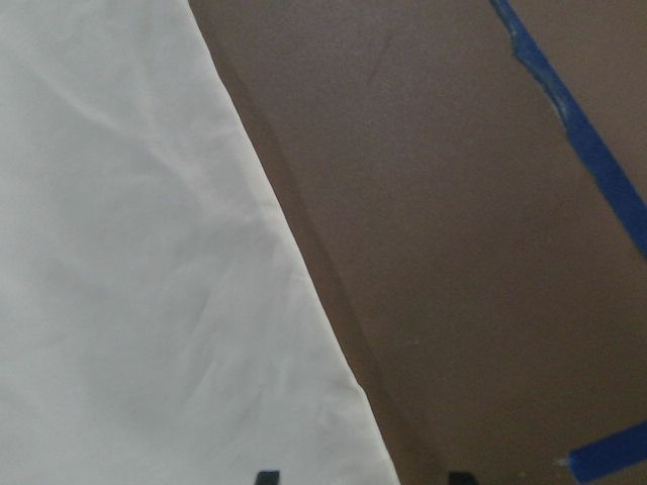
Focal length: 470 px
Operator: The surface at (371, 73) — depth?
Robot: 19.5 centimetres.
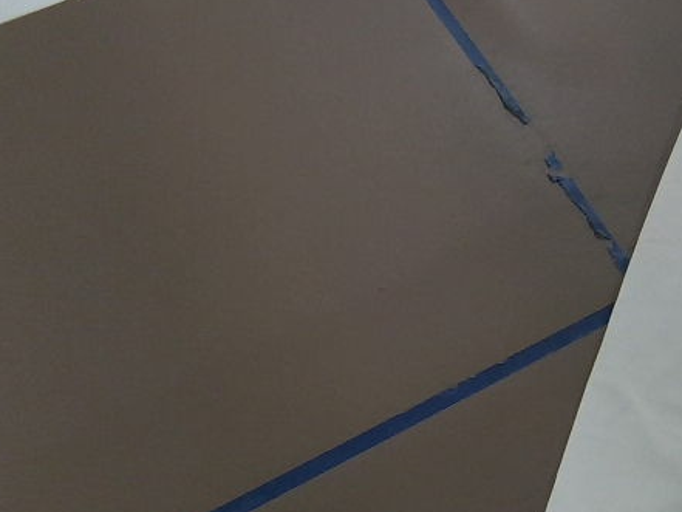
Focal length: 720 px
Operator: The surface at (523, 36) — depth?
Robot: 52.7 centimetres.
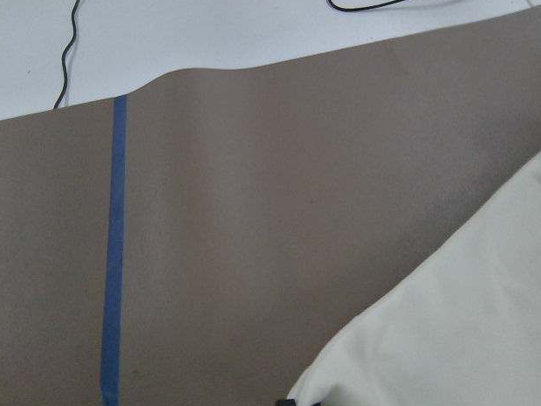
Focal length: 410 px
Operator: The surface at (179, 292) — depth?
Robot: 22.7 centimetres.
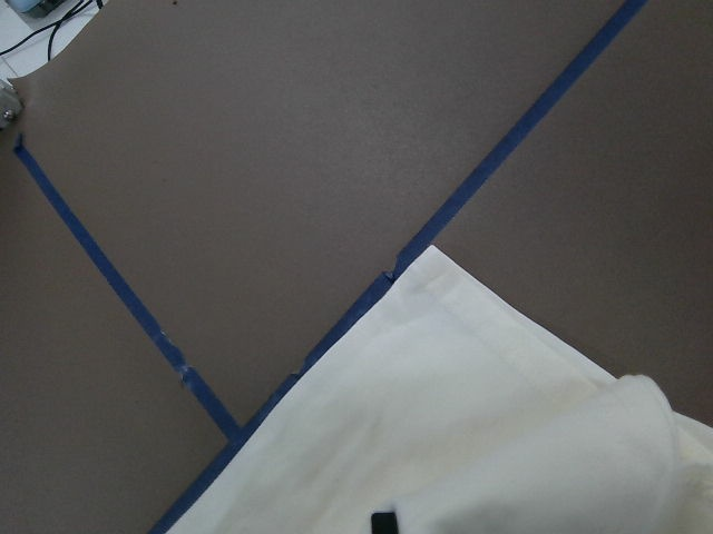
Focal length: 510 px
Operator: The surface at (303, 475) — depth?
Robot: 26.7 centimetres.
